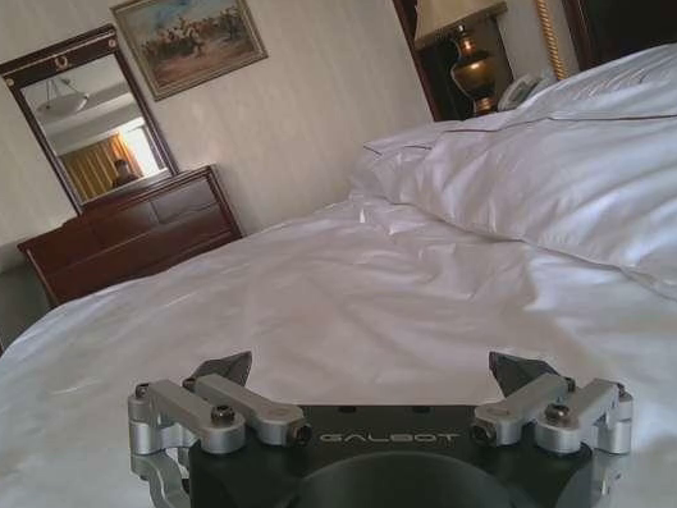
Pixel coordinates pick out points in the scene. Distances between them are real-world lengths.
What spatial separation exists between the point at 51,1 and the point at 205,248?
177.9cm

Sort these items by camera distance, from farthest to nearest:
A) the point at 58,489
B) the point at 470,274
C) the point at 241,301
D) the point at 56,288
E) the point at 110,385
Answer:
the point at 56,288
the point at 241,301
the point at 110,385
the point at 470,274
the point at 58,489

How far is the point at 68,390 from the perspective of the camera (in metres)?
0.776

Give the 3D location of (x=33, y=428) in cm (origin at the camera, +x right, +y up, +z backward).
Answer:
(-40.8, -23.3, -67.9)

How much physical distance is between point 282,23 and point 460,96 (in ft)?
4.236

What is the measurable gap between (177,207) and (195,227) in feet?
0.495

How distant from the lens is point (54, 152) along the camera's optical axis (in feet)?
10.380

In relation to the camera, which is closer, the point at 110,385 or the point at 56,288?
the point at 110,385

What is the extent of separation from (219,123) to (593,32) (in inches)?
91.98

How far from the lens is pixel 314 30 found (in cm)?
333.9

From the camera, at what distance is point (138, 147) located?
325.4 centimetres

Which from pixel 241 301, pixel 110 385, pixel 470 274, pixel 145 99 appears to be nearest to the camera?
pixel 470 274

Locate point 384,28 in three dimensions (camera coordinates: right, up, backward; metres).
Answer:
(0.317, 1.546, -3.409)

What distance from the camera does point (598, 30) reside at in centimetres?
171.8

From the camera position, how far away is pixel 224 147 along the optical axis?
3.383 m

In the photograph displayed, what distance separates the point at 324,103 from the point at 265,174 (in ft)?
2.091

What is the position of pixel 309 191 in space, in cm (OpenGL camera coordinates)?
(-20.4, 44.0, -353.3)

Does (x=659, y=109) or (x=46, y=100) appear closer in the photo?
(x=659, y=109)

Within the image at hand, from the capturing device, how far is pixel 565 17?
187.9cm

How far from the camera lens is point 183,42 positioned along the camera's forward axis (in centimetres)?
320.9

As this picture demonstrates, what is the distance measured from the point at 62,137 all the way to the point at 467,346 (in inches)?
132.63

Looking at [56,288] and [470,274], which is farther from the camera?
[56,288]

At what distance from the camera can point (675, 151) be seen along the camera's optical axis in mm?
440
